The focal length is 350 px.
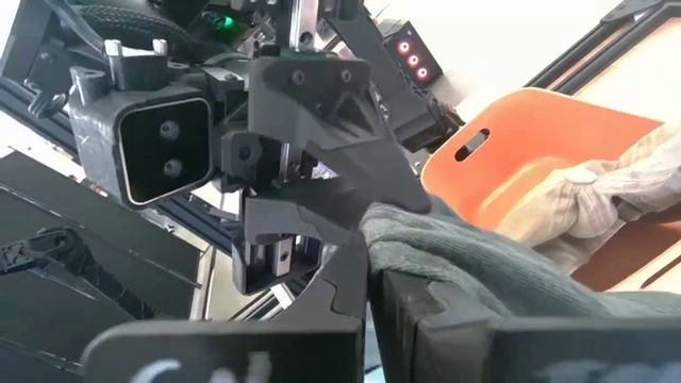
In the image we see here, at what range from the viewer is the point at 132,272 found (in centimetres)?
201.2

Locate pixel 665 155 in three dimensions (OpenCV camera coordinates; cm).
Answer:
(21.4, -2.2, 22.6)

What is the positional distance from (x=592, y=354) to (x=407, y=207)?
0.286 ft

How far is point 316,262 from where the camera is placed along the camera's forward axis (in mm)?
221

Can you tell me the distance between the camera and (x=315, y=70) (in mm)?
142

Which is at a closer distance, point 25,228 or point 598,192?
point 598,192

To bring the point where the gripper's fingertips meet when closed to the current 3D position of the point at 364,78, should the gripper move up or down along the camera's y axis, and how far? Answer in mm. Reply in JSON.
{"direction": "up", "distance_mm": 69}

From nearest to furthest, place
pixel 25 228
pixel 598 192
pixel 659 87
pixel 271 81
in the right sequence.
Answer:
pixel 271 81
pixel 598 192
pixel 659 87
pixel 25 228

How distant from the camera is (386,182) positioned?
0.411 feet

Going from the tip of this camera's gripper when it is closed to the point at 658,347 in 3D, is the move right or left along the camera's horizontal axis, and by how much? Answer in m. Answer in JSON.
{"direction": "right", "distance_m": 0.022}

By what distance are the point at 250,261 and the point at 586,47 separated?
2.125 ft

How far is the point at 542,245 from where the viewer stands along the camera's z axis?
0.877ft

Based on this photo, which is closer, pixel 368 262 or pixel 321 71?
pixel 368 262

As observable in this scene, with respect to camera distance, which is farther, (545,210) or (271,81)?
(545,210)

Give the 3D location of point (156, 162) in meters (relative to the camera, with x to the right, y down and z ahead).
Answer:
(-0.077, -0.012, 0.146)

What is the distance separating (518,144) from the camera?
49.4 cm

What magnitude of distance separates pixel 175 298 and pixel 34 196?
941 mm

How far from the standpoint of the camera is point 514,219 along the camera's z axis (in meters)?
0.267

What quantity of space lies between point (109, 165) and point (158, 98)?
33 mm

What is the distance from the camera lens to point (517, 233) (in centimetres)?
26.0

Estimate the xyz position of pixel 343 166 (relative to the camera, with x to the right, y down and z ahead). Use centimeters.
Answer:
(0.1, -0.9, 13.3)

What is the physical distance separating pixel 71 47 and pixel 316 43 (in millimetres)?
119

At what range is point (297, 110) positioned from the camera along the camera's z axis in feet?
0.455

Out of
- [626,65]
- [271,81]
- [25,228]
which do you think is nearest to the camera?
[271,81]

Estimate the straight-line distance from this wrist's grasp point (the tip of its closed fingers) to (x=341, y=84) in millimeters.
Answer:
78

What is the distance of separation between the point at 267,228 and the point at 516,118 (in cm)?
42.6

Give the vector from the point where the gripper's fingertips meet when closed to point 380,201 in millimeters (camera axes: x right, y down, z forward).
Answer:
(4, -14, 16)
